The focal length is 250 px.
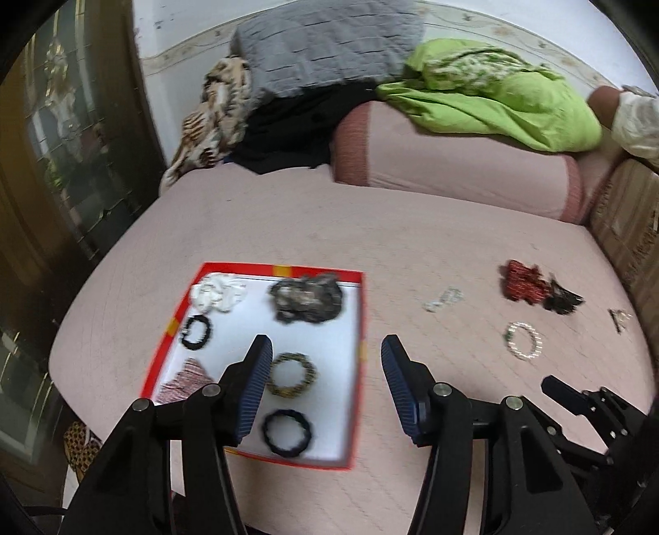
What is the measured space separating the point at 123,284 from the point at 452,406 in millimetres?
590

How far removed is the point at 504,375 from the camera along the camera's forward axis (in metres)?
0.265

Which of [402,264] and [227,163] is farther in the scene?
[227,163]

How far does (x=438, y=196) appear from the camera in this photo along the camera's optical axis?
1.928 feet

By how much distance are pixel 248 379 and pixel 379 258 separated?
371 mm

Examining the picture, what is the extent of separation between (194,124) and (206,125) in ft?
0.141

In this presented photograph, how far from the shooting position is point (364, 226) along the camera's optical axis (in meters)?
0.493

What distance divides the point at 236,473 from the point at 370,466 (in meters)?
0.146

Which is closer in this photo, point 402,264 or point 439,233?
point 402,264

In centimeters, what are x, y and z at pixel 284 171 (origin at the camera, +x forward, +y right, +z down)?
(65.9, -12.1, -28.8)

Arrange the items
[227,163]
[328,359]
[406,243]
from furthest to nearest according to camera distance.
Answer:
1. [227,163]
2. [406,243]
3. [328,359]

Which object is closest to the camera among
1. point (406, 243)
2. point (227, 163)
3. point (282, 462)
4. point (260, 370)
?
point (260, 370)

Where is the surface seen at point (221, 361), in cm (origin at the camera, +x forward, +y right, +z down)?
(29.5, -13.7, 11.2)

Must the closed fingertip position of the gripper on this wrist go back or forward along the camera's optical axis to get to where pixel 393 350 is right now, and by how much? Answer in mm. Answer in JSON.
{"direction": "back", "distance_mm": 29}

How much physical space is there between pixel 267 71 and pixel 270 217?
0.477 metres

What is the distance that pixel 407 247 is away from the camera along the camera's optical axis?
0.446 metres

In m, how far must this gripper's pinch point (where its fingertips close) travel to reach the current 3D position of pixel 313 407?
0.170

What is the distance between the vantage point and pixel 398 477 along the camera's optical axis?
19.6 centimetres

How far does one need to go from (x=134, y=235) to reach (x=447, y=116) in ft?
2.842

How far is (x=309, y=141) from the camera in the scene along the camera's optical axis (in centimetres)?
65.6

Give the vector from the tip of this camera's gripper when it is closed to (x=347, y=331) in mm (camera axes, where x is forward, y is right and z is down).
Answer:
(197, 25, 40)

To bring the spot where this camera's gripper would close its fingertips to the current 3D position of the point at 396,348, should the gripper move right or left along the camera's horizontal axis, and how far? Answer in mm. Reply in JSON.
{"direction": "right", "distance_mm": 29}

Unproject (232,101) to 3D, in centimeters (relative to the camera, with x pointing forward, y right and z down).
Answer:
(60.6, -29.5, -53.7)

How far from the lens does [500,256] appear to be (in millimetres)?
419

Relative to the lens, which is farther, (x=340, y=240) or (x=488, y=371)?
(x=340, y=240)

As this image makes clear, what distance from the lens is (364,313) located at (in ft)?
1.071

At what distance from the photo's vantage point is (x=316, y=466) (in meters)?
0.202
